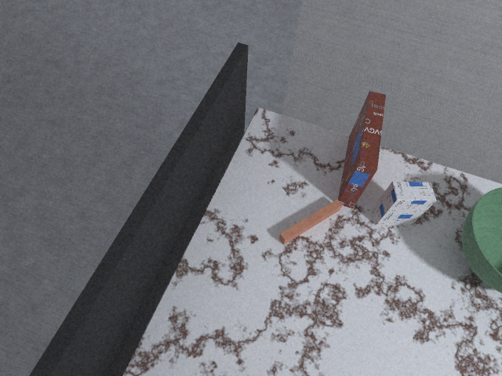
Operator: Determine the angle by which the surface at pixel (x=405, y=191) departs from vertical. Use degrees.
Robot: 90°
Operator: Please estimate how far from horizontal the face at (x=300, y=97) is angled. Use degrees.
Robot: 90°
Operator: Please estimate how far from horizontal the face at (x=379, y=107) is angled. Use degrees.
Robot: 0°
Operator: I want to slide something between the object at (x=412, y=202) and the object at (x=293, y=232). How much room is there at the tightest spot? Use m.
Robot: 0.060 m
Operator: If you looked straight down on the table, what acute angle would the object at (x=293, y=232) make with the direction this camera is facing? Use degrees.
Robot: 53°
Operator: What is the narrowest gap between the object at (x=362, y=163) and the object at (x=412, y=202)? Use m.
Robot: 0.034 m
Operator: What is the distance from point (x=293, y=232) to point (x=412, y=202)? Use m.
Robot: 0.186 m
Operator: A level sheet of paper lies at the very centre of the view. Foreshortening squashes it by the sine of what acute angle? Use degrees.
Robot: 59°
